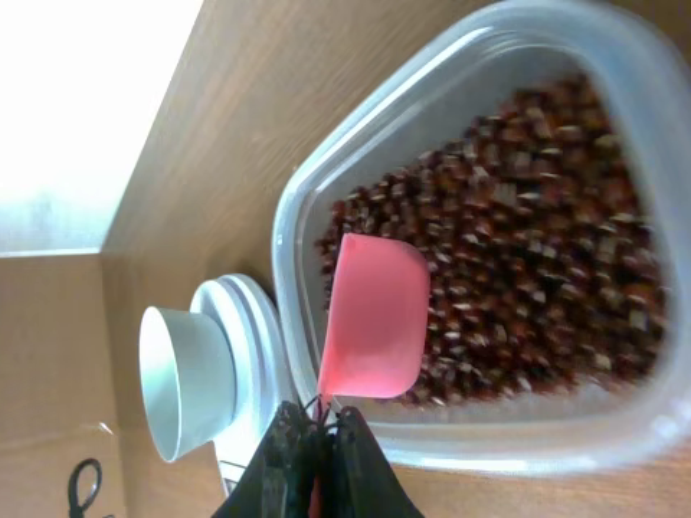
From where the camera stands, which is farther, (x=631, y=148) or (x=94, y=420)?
(x=94, y=420)

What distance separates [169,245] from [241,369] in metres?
0.339

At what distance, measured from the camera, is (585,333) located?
134mm

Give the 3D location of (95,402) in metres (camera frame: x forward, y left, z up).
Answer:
(1.024, 0.561, -0.322)

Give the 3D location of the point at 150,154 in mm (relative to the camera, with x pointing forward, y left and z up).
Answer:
(684, 291, 156)

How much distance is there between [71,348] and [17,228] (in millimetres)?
297

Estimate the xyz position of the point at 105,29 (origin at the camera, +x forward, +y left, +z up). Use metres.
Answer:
(0.489, 0.258, 0.247)

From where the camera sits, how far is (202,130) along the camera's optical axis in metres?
0.501

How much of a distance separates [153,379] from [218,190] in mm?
191

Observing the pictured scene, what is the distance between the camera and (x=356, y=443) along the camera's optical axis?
7.5cm

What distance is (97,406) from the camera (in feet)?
3.357

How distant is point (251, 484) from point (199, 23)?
538mm

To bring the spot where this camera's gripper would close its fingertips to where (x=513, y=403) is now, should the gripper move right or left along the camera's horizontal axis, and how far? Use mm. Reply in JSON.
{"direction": "right", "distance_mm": 57}

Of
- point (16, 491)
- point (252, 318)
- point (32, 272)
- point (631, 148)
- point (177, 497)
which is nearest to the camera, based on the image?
point (631, 148)

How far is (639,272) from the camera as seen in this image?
4.79 inches

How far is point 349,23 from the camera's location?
0.285 m

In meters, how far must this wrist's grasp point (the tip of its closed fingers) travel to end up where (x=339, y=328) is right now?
0.021

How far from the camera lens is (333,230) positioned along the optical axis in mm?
209

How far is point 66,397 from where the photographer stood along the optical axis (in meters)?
0.998

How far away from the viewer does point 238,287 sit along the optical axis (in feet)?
1.216

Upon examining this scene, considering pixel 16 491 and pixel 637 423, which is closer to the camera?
pixel 637 423

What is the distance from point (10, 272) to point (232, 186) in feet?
2.863

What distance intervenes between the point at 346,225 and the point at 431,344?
64mm

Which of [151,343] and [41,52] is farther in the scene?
[41,52]

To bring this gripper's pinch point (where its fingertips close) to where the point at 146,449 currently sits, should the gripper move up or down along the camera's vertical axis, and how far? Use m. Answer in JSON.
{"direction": "down", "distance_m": 0.298}

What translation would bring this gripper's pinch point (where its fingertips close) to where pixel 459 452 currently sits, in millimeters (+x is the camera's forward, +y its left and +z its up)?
(43, -37, -22)

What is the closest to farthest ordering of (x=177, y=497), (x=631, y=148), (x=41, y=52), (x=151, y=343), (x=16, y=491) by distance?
(x=631, y=148)
(x=151, y=343)
(x=41, y=52)
(x=177, y=497)
(x=16, y=491)
